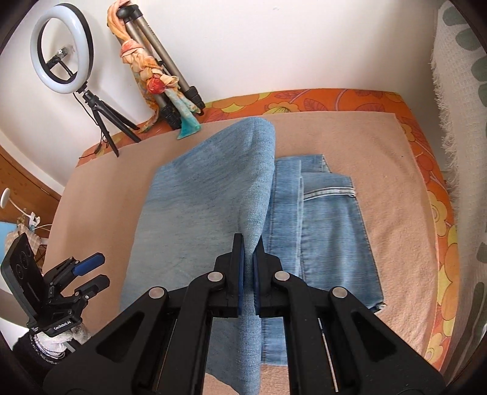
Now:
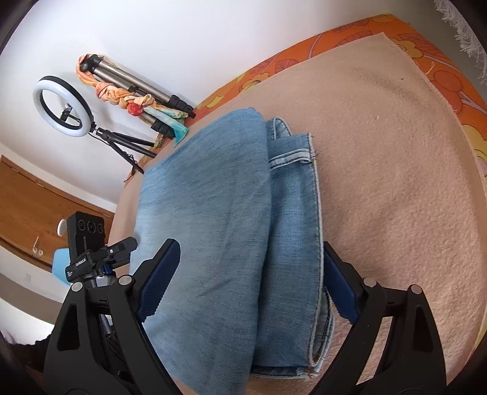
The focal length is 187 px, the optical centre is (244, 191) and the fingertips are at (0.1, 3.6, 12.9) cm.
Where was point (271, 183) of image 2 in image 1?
[320, 203]
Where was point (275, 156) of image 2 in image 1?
[330, 186]
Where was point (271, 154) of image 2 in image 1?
[322, 182]
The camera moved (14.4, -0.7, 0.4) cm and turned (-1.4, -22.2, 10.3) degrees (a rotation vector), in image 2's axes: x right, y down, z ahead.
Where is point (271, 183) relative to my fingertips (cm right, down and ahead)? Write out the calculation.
Same point in image 1: (320, 203)
Lens distortion: too large to triangulate
Estimated depth ≈ 14.1 cm
Right of the camera = (x − centre x) × depth / focal length = (271 − 244) × 14.1 / 187 = 2.0 cm
Down from the camera = (y − centre y) × depth / focal length = (183 − 191) × 14.1 / 187 = -0.6 cm
From the fingertips = (right, down, depth) − fingertips = (2.0, -0.6, 14.1) − (0.1, 3.6, 12.9) = (1.9, -4.2, 1.2) cm
Is that point where the fingertips would close? no
